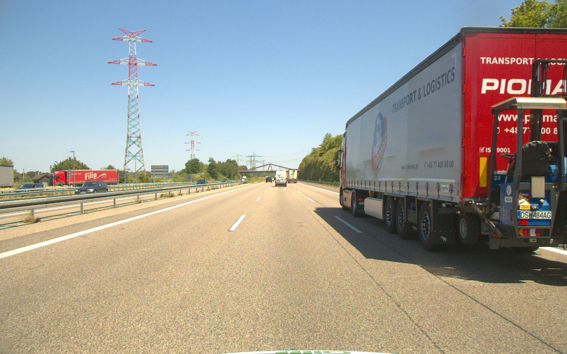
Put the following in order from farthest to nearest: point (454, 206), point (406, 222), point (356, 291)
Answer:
point (406, 222)
point (454, 206)
point (356, 291)

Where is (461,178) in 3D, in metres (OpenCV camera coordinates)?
(3.03, 0.07, 8.34)

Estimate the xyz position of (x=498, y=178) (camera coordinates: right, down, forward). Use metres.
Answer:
(3.16, 0.06, 7.16)

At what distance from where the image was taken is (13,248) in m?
9.93

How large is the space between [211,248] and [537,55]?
23.2 feet

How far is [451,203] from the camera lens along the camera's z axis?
8848 mm

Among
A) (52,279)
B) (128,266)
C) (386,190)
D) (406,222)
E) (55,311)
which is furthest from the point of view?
(386,190)

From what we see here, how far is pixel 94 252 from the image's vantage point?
9.57 m

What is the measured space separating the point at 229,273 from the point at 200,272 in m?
0.45

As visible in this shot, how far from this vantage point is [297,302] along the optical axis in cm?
593

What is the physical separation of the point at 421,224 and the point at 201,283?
585cm

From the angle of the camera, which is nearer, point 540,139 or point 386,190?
point 540,139

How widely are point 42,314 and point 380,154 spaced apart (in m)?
11.2

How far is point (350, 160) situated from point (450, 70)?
12.1m

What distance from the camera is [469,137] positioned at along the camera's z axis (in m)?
7.66

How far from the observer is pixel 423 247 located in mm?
10795

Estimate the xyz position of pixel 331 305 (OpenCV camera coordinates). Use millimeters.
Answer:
(523, 1519, 5794)

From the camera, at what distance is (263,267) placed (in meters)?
8.36

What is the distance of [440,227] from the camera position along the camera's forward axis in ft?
31.8

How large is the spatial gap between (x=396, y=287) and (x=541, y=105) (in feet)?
11.2

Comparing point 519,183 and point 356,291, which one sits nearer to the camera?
point 356,291

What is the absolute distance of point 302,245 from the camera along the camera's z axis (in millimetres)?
10927
